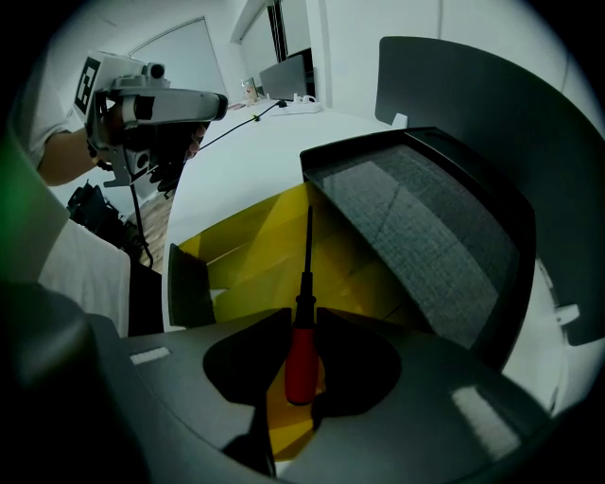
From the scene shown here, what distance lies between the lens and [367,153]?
137 mm

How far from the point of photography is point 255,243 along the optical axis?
16.2cm

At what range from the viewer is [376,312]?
0.11 meters

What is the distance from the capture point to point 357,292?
0.12m

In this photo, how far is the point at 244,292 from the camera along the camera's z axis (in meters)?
0.14

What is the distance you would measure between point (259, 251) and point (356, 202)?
0.11m

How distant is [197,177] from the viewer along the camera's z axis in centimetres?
28.6

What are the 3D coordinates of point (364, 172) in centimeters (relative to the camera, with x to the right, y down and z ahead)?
(5.6, -6.2, 12.0)

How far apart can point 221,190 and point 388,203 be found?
263mm

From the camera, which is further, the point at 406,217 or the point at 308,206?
the point at 308,206

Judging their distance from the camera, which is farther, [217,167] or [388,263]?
[217,167]

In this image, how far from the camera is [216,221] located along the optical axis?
19.3cm

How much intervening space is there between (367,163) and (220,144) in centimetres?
49.7

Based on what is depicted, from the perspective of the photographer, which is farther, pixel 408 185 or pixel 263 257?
pixel 263 257

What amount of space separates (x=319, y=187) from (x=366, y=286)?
0.324 ft

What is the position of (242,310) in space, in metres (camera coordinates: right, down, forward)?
(-0.061, 0.070, 0.126)

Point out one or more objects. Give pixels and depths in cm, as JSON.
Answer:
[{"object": "red-handled screwdriver", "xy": [300, 358], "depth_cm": 9.2}]

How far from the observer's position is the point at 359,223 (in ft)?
0.30
